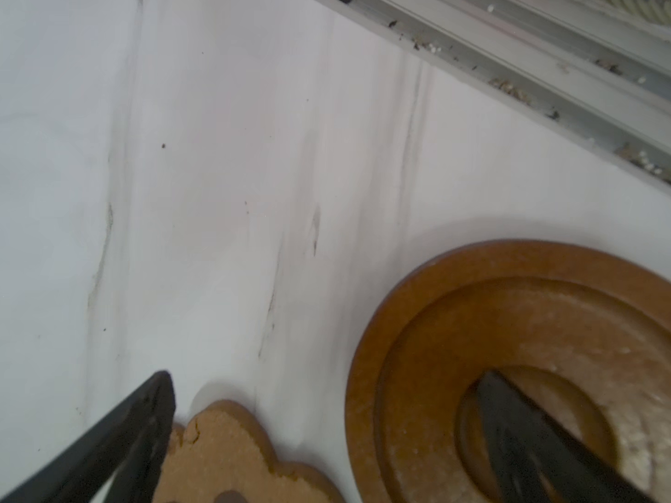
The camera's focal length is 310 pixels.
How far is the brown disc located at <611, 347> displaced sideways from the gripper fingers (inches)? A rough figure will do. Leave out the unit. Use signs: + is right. 3
